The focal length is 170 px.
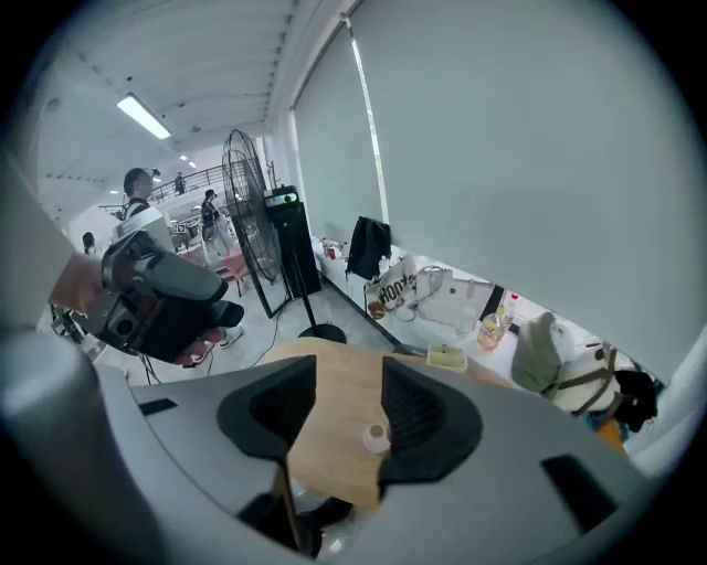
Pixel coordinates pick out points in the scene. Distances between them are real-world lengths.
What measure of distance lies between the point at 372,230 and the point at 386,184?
1.122 ft

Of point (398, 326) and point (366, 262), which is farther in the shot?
point (366, 262)

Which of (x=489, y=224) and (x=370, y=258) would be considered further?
(x=370, y=258)

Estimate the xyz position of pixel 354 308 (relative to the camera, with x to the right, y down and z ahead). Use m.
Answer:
(0.006, 0.307, 1.791)

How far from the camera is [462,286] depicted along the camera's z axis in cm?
73.7

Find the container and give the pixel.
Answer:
(378, 438)

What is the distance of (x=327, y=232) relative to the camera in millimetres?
2260

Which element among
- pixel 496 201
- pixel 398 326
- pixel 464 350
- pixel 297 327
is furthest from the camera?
pixel 297 327

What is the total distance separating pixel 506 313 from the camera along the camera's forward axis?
1.917 feet

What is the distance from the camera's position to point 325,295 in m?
2.095

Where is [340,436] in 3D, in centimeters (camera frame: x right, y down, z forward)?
(-3.7, 45.8, 38.5)

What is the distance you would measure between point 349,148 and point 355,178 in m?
0.276

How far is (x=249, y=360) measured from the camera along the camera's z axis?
4.541 ft

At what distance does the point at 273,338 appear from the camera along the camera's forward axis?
5.192ft

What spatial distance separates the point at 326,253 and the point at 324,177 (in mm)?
937

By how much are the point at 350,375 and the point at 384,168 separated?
1.245 m

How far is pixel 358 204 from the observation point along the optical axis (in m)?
1.452

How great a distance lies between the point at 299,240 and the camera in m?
1.801
